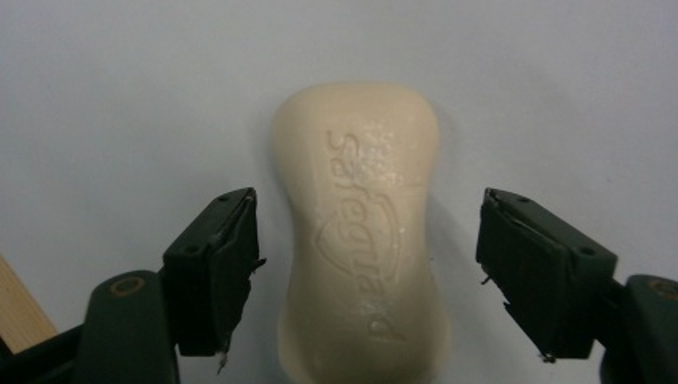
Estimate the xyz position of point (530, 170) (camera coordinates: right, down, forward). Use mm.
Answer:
(70, -8, 127)

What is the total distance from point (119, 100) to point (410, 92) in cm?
10.3

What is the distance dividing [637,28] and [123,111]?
7.63 inches

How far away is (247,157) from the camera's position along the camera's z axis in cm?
12.5

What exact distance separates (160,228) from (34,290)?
0.048m

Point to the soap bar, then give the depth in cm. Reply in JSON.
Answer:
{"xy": [360, 240], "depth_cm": 9.2}

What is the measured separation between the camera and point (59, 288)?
121 millimetres

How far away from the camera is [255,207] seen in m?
0.094

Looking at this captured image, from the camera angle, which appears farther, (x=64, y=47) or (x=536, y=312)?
(x=64, y=47)

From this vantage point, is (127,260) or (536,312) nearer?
(536,312)

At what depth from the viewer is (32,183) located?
0.402ft

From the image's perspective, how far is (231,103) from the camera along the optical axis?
12.7 cm

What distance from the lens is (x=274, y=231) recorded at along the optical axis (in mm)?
124

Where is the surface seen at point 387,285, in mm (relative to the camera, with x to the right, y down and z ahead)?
(13, 25, 91)

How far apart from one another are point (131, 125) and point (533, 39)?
15.2 centimetres

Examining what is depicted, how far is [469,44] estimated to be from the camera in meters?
0.130

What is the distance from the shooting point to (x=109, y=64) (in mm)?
126
